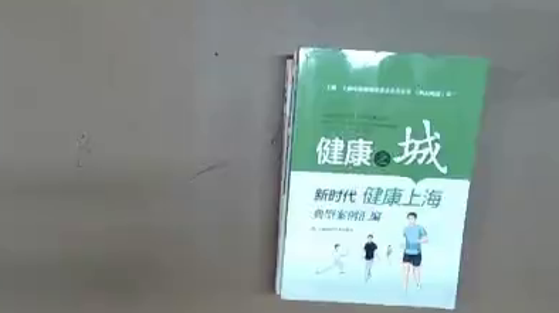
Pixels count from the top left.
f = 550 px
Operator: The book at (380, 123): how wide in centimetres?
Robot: Roughly 18.0 centimetres
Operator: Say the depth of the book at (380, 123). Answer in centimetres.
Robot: Roughly 50.9 centimetres
